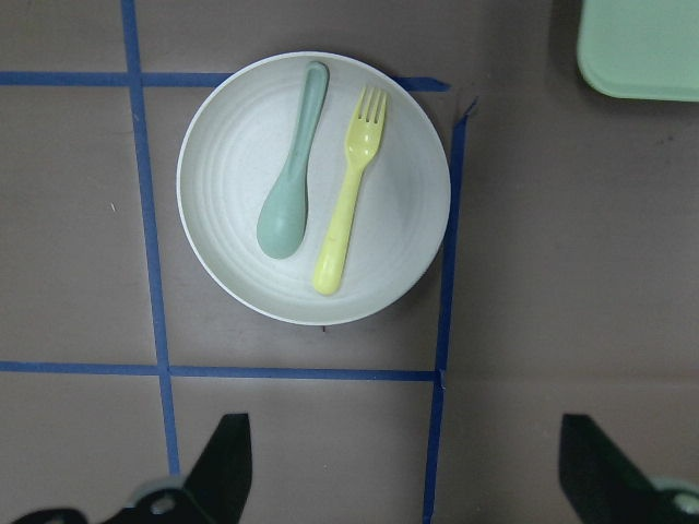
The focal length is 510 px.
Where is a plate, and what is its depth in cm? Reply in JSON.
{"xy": [236, 142], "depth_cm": 37.8}
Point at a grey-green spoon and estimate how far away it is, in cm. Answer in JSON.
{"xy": [285, 207], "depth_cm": 39.0}
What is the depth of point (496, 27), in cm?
35.9
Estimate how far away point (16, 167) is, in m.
0.39
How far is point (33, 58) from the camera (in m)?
0.36
